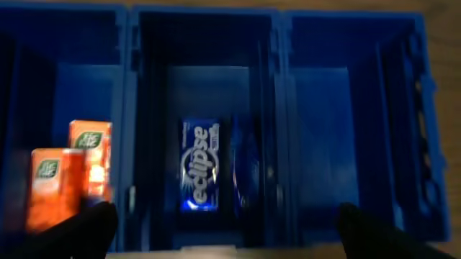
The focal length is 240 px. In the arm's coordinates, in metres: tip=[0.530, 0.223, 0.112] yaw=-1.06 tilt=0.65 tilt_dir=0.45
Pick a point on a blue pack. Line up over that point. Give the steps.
Blue pack: pixel (199, 165)
Spot straight below the gripper: (224, 186)
Gap right in the picture ~ -0.021 m
Gap up in the picture ~ 0.016 m
Picture right, in the arm's axes = (cos(yaw), sin(yaw)) = (cos(-1.06), sin(-1.06)) = (0.489, -0.872)
Picture up, in the arm's axes = (-sin(yaw), cos(yaw)) = (0.872, 0.489)
Move = gap right * picture right + gap up * picture up = -0.021 * (0.489, -0.872) + 0.016 * (0.872, 0.489) = (0.004, 0.026) m
Target = tip + move = (0.530, 0.223) + (0.004, 0.026) = (0.534, 0.249) m
Distance to move = sqrt(0.004**2 + 0.026**2) = 0.026 m
Lined up before the move (within 0.02 m)? 0.026 >= 0.02, so no
